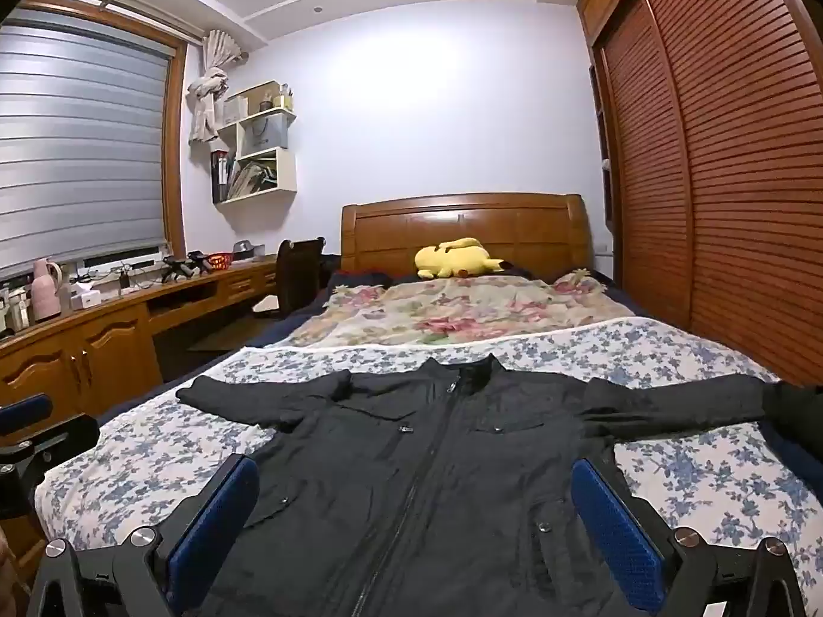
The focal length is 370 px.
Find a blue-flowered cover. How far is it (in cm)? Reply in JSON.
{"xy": [160, 464], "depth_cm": 41.8}
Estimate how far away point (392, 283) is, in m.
1.893
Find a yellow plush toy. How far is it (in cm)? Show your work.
Location: (463, 256)
Endpoints: (415, 263), (488, 254)
Apparent size = √((488 − 415)² + (263 − 254)²) = 74 px
Physical size ≈ 38.0 cm
Distance = focal length × physical size ÷ apparent size = 370 × 38.0 ÷ 74 = 190.0 cm
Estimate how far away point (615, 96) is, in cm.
127.3
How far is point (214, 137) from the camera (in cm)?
170.3
